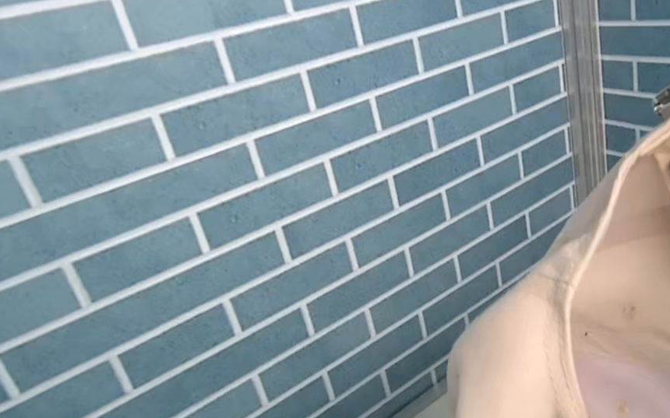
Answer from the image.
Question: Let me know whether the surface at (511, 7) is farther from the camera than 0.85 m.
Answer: No

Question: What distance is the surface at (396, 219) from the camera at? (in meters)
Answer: 0.585 m

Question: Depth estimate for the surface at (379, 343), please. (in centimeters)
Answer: 61.4 cm

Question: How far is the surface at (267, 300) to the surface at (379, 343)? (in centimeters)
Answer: 15.0 cm

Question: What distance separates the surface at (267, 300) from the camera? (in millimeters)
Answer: 538 mm

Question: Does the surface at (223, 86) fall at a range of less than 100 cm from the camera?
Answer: Yes

